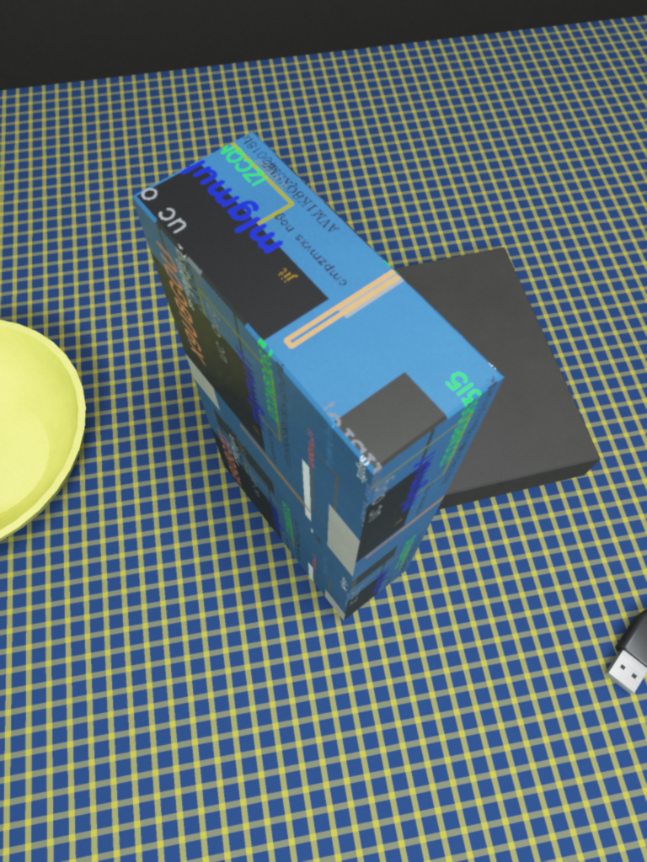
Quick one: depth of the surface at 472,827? About 25.6 cm
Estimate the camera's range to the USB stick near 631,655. About 27.6 cm
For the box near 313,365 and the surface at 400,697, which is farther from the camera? The surface at 400,697
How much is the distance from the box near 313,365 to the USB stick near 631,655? About 21.5 cm
